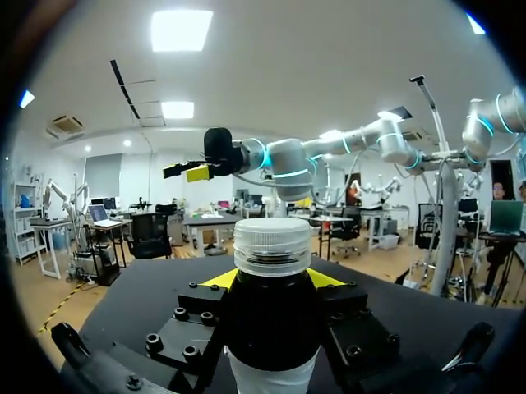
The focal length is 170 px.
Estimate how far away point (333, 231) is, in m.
3.29
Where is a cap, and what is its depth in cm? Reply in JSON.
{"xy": [271, 245], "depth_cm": 8.6}
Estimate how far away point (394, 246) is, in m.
3.20
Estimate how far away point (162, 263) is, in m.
0.47
